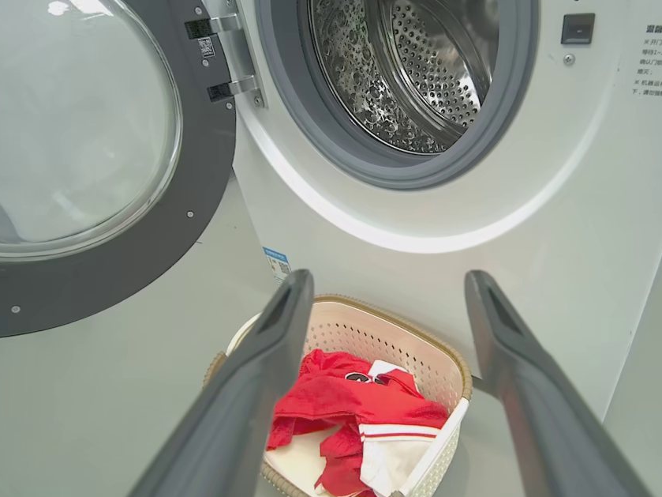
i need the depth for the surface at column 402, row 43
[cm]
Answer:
63.8 centimetres
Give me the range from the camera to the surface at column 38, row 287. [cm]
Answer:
42.4 centimetres
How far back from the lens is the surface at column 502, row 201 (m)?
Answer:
0.383 metres
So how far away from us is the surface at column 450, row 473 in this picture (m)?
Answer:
0.453 metres
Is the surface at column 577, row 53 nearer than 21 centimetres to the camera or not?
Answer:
No
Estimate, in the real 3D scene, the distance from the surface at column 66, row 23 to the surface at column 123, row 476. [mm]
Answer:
545 millimetres
